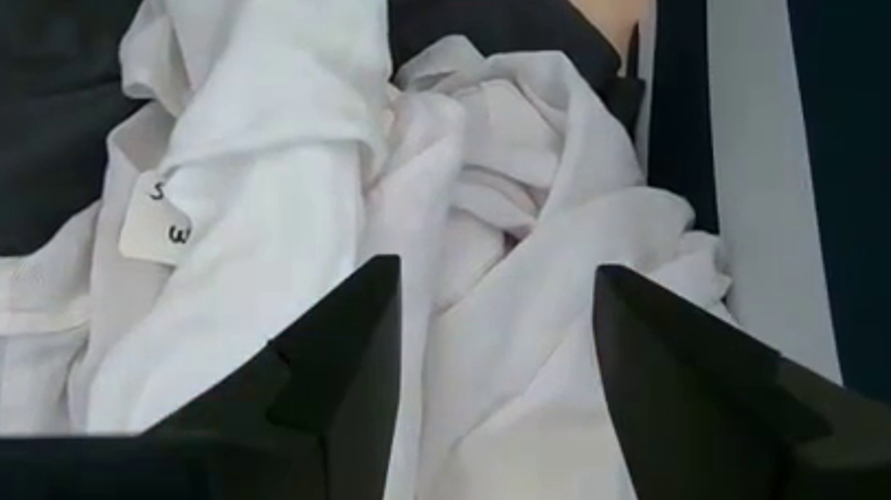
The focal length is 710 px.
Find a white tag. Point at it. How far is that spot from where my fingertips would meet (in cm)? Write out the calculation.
Where the fingertips would meet: pixel (504, 290), depth ≈ 10.9 cm
White tag: pixel (156, 229), depth ≈ 23.8 cm
Ahead = object depth − fingertip depth = 23.8 − 10.9 = 12.9 cm
Right of the fingertips ≈ -10.4 cm
Down from the fingertips ≈ 0.2 cm
Straight-line distance = √(ahead² + right² + down²) = √(12.9² + (-10.4)² + 0.2²) = 16.6 cm
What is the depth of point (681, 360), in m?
0.08
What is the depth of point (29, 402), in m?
0.21
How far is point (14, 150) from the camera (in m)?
0.26
